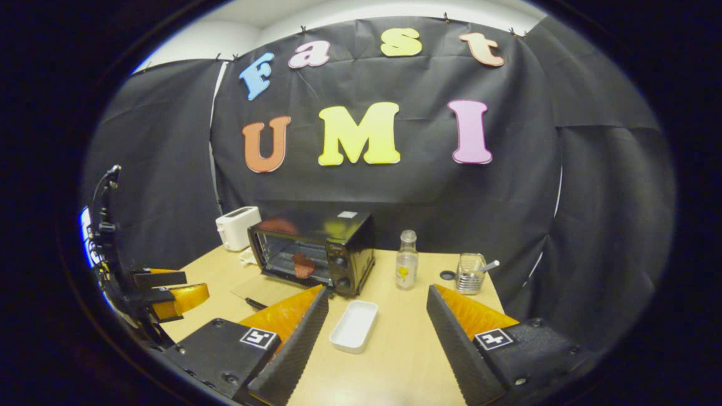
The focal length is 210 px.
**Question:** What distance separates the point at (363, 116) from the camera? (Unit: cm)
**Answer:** roughly 77.8 centimeters

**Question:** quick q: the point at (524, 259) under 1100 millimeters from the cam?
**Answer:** yes

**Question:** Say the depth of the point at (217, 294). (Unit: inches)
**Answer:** roughly 17.8 inches

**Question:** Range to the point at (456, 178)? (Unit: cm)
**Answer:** roughly 70.8 centimeters

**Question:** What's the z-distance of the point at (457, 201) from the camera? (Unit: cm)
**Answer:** roughly 72.4 centimeters

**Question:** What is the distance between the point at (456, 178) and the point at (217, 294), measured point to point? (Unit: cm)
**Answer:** roughly 98.0 centimeters

